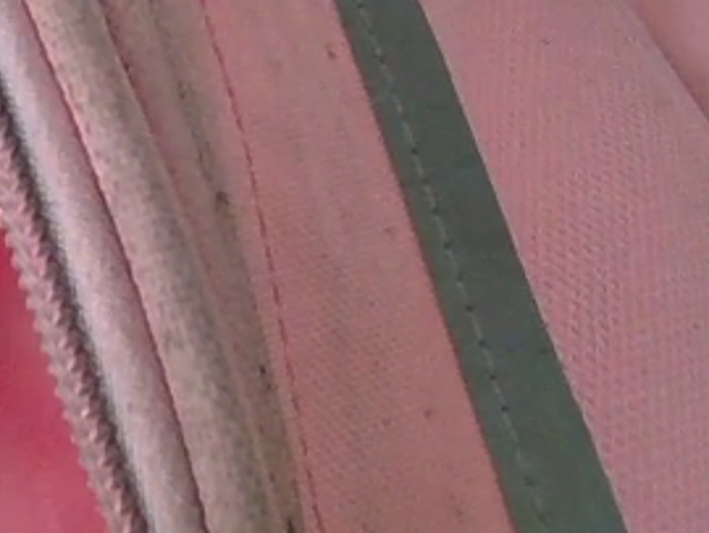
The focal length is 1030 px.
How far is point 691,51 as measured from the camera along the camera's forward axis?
0.288 metres

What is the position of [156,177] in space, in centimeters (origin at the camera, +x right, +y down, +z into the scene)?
(-1.4, -0.7, 7.3)

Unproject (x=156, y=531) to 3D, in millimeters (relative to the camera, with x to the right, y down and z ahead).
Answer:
(-13, 18, 68)

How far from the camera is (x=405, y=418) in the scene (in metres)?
0.129

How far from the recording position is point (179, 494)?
0.225 ft

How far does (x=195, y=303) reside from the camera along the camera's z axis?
0.072m

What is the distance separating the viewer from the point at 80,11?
75 millimetres

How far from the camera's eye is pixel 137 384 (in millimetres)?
69

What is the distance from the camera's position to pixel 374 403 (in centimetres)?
12.5

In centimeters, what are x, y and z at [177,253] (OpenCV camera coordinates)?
(-1.3, -0.1, 7.3)

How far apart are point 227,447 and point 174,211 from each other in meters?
0.017

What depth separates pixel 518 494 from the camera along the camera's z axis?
13.8 cm

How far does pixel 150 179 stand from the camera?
0.239 feet
